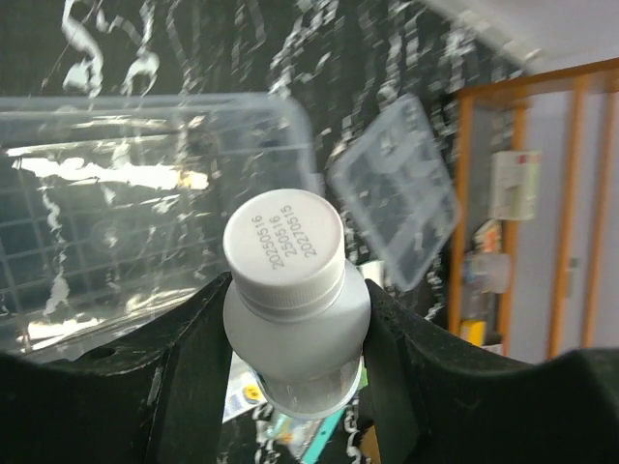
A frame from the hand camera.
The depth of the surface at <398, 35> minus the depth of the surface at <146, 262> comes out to 0.152 metres.
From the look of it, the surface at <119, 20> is 0.276 metres from the camera.
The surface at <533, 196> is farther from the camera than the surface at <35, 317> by 0.339 metres.
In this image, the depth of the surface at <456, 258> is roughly 0.562 metres.
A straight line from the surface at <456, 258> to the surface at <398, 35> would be 0.318 metres long.
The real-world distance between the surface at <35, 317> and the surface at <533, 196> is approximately 0.665 metres.
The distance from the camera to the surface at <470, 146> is 0.574 metres.
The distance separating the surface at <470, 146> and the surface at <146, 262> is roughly 0.492 metres.
